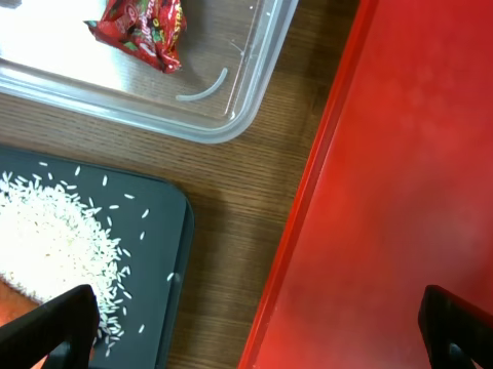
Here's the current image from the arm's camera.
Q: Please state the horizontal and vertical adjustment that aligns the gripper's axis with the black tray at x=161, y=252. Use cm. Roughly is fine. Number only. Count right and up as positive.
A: [-7, -7]
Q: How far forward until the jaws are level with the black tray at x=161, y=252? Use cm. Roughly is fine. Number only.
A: 12
